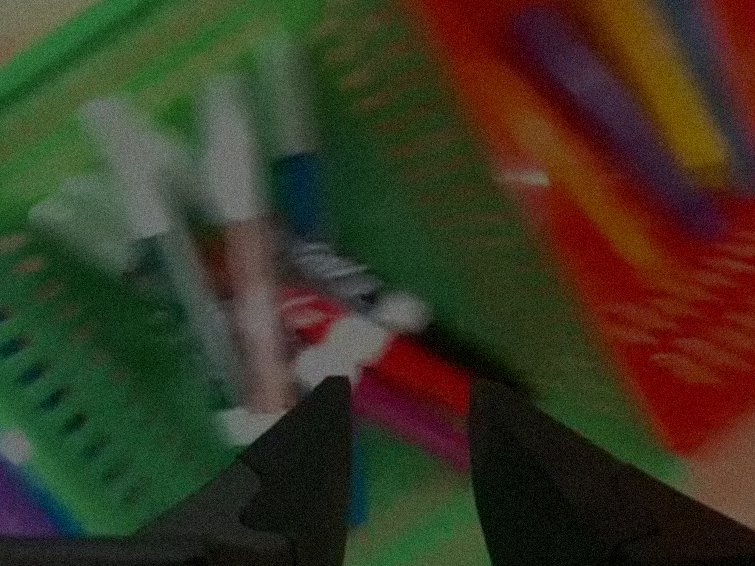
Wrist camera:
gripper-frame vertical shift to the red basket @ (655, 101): Up 5 centimeters.
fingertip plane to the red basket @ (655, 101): 8 centimeters.
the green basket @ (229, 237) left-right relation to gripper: Left.
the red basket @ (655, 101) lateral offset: Right 7 centimeters.
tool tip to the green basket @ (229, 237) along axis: 5 centimeters.
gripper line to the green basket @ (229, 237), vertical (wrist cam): Up 2 centimeters.
